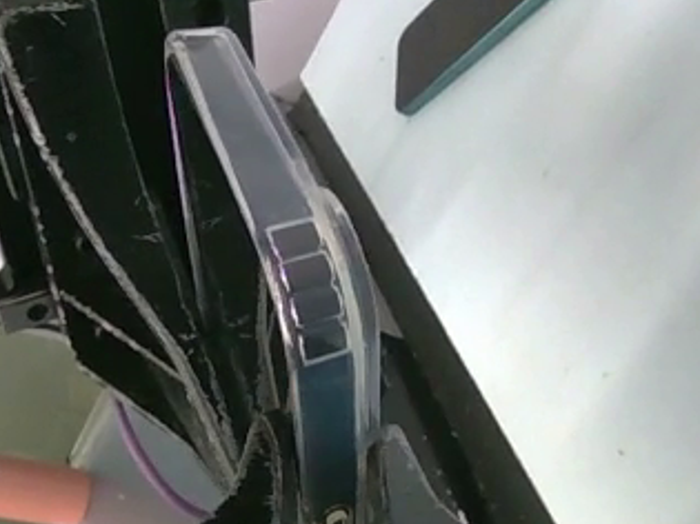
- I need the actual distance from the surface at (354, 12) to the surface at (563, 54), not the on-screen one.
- 0.285 meters
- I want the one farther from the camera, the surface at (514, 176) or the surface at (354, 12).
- the surface at (354, 12)
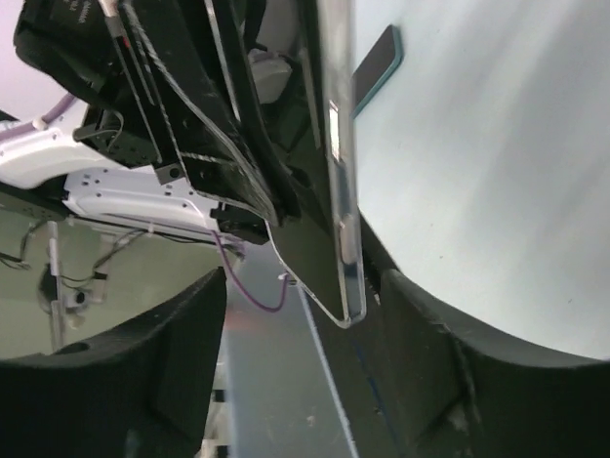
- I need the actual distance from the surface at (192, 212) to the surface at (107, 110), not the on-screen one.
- 0.218 meters
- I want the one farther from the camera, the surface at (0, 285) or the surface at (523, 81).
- the surface at (0, 285)
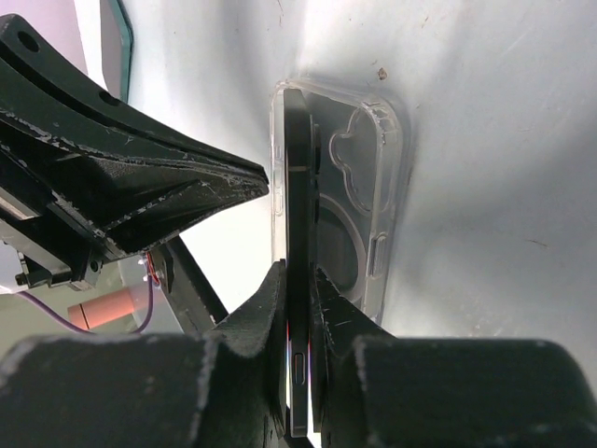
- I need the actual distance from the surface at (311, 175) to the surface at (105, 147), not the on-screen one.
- 0.090 meters
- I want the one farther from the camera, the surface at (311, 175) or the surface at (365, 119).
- the surface at (365, 119)
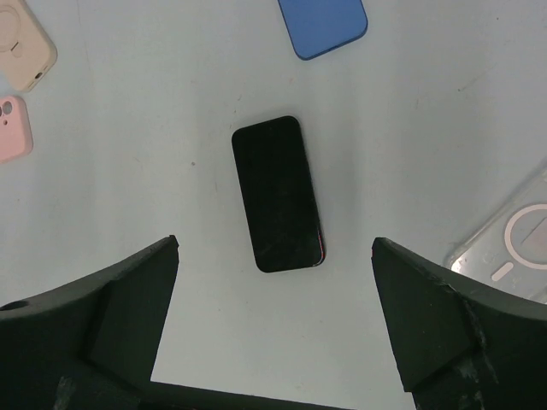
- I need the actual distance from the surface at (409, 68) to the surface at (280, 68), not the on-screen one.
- 0.119 meters
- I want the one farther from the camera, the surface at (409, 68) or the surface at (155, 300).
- the surface at (409, 68)
